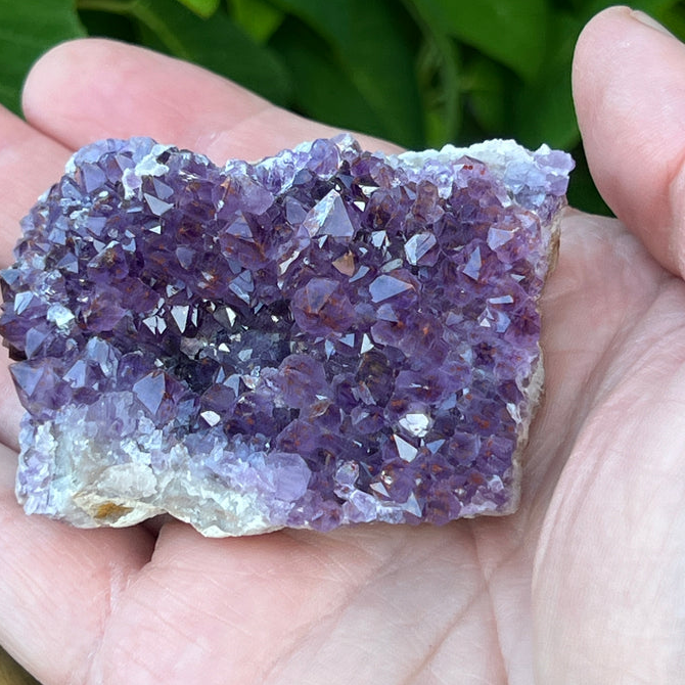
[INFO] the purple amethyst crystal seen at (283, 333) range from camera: 24.0 centimetres
